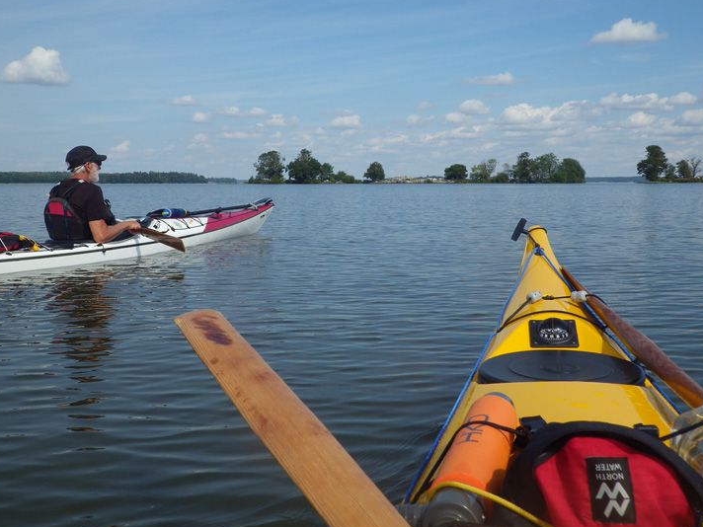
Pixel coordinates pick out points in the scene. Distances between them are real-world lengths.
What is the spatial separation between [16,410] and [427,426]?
321 centimetres

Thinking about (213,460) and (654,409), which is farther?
(213,460)

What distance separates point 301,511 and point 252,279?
7559 millimetres

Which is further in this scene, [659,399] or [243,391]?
[659,399]

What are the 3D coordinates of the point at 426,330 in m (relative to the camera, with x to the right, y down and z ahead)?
(0.89, 0.79, 6.94)

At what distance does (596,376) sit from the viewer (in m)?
3.53

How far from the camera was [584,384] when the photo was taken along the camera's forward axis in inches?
133

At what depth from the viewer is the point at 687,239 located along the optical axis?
15966mm

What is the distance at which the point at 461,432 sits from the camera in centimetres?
252

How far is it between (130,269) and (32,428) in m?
7.46

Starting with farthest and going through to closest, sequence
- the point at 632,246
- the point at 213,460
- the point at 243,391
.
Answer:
the point at 632,246 → the point at 213,460 → the point at 243,391

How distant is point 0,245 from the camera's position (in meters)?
10.4

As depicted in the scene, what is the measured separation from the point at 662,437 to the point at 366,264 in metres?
9.89

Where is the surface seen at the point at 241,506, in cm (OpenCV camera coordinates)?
(-62, 136, 329)

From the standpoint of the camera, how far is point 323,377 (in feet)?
17.6

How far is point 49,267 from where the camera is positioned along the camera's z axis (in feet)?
35.5

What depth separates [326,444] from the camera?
205 cm

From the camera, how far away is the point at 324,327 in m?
7.16

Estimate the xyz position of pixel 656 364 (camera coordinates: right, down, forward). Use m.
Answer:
(1.82, 0.60, 3.48)

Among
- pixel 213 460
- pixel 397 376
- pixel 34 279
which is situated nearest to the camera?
pixel 213 460

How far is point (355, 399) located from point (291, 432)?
9.20 feet

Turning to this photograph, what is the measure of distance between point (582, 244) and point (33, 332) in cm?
1293

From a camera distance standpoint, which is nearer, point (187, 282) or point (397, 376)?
point (397, 376)
